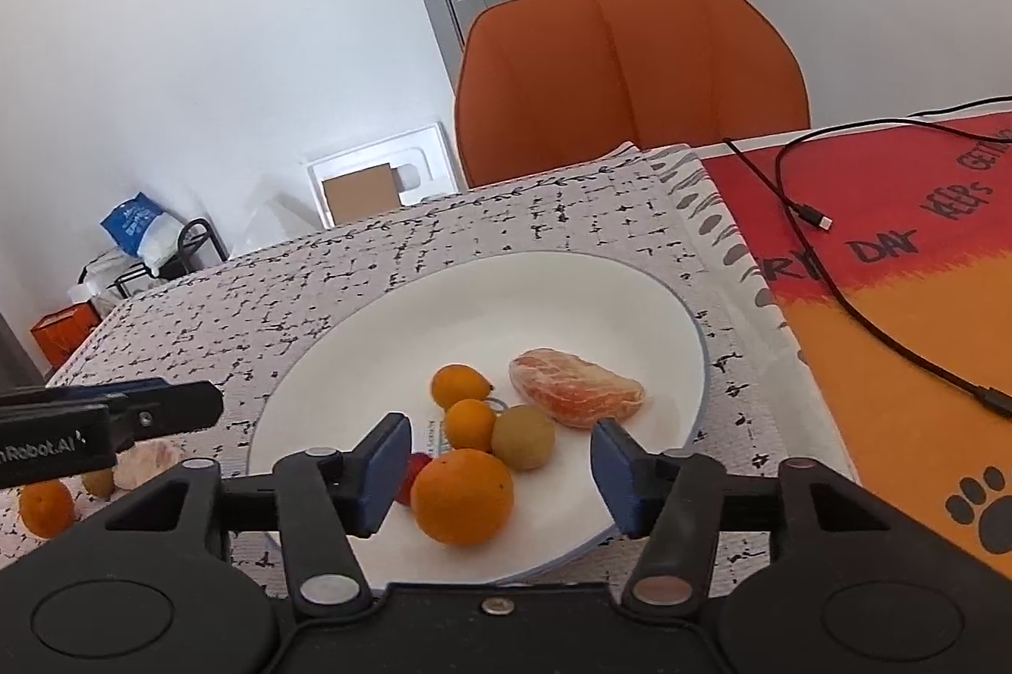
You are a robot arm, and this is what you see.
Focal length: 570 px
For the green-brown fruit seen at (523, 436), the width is 25 millimeters.
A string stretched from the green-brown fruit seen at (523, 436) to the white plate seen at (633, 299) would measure 85 millimeters.
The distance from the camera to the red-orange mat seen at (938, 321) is 220 millimeters.
